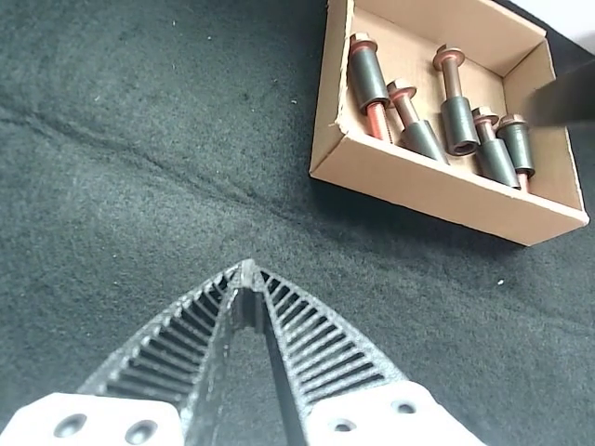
- Range to pixel (59, 347)?
A. 14.5 cm
B. 30.2 cm
- A.
- Range to pixel (558, 327)?
A. 114.0 cm
B. 23.9 cm
C. 52.1 cm
- B.
- Range to pixel (522, 360)?
A. 21.9 cm
B. 14.1 cm
C. 9.0 cm
D. 34.2 cm
- A.
- Range to pixel (484, 367)?
A. 38.4 cm
B. 20.8 cm
C. 11.3 cm
- B.
- Range to pixel (382, 319)?
A. 19.8 cm
B. 76.4 cm
C. 38.9 cm
- A.
- Range to pixel (41, 364)?
A. 6.5 cm
B. 1.4 cm
C. 3.0 cm
D. 14.1 cm
- D.
